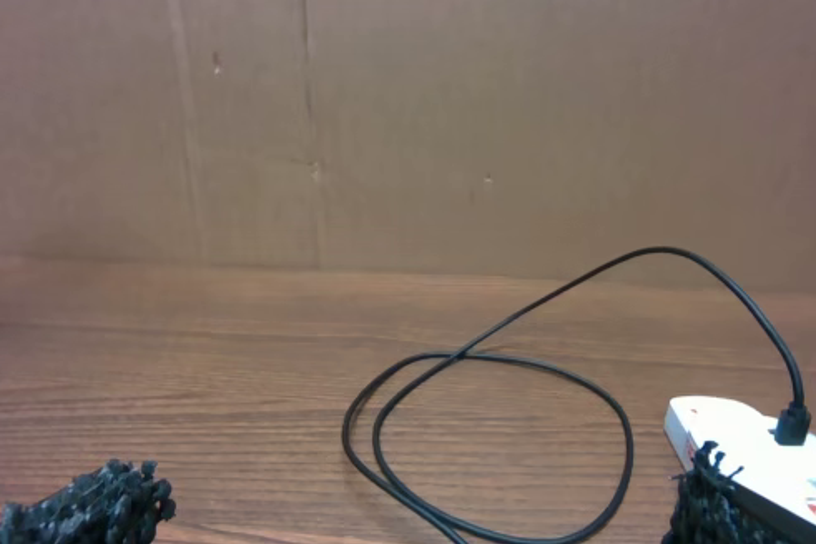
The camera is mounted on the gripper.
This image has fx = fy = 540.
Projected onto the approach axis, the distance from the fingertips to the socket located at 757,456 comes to 15.4 centimeters.
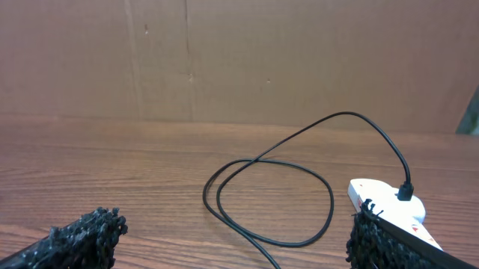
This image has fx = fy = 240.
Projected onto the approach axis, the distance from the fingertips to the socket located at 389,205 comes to 15.5 centimeters.
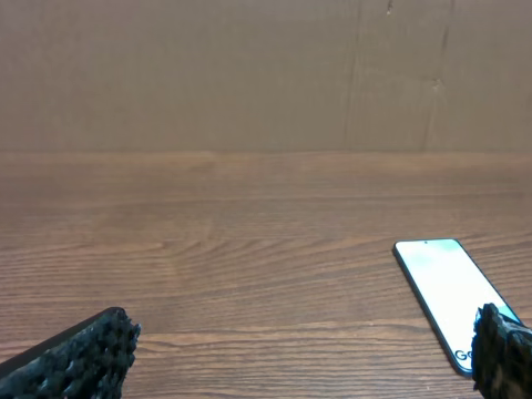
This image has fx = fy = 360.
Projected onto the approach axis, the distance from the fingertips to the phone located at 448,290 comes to 19.3 centimeters.
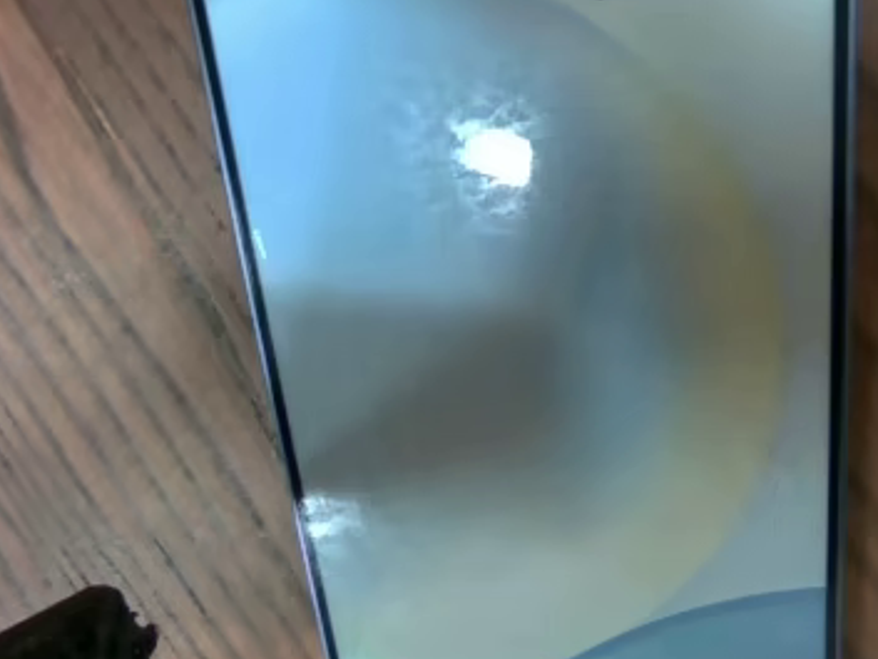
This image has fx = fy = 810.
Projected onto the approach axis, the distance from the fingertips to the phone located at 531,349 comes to 2.9 centimeters.
